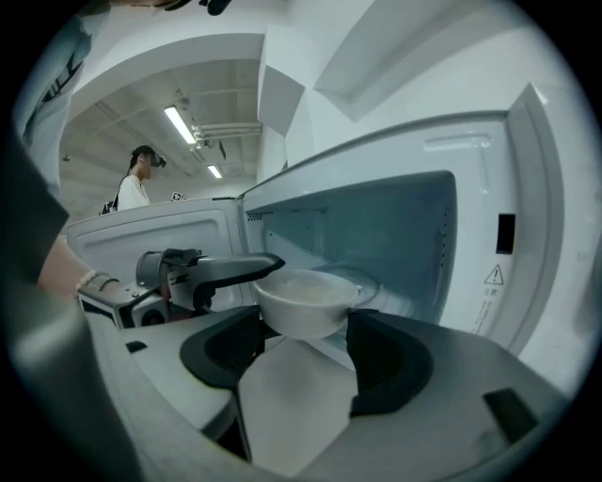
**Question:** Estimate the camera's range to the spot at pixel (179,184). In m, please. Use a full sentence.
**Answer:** The camera is separated from the spot at pixel (179,184) by 3.564 metres.

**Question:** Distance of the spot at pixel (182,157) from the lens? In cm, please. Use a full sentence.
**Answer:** The range from the camera to the spot at pixel (182,157) is 290.6 centimetres.

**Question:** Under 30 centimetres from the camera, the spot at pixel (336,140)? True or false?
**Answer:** False.

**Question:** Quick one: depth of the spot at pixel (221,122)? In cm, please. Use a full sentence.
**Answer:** The distance from the camera to the spot at pixel (221,122) is 206.9 centimetres.

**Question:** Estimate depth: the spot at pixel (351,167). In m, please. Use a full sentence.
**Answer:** From where the picture was taken, the spot at pixel (351,167) is about 0.095 metres away.

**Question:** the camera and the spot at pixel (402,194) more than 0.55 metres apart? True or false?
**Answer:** False.

